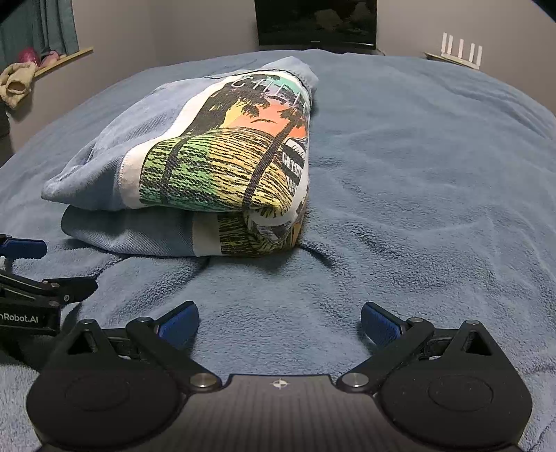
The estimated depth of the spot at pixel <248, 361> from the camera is 134 mm.
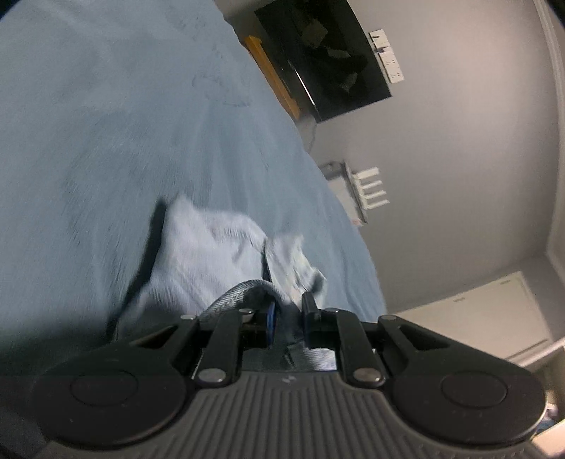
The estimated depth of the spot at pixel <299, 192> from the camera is 664 mm.
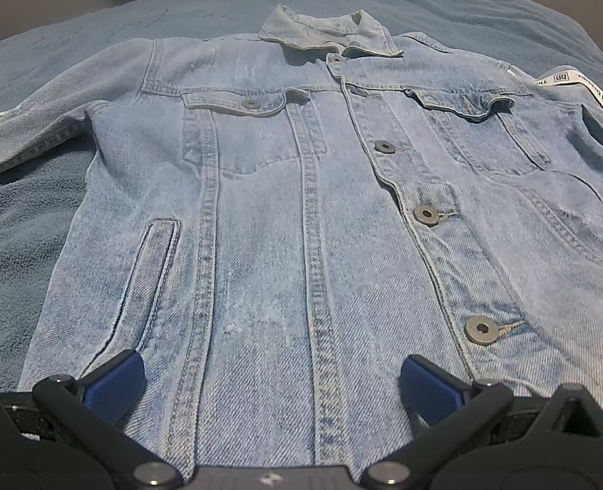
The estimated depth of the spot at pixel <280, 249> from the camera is 252 mm.
